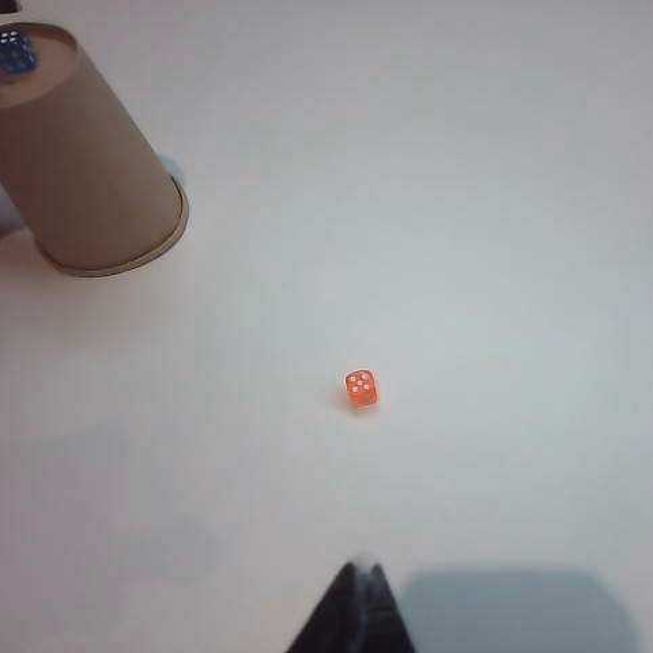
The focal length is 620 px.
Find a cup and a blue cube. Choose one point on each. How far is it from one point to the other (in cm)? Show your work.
Cup: at (87, 163), depth ≈ 26.2 cm
Blue cube: at (14, 52), depth ≈ 23.8 cm
Offset across the image ≈ 4.1 cm
Depth offset = 26.2 − 23.8 = 2.4 cm
Straight-line distance = √(offset across the image² + depth offset²) = √(4.1² + 2.4²) = 4.8 cm
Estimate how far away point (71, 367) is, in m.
0.280
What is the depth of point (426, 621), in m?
0.228
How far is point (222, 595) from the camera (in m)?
0.233
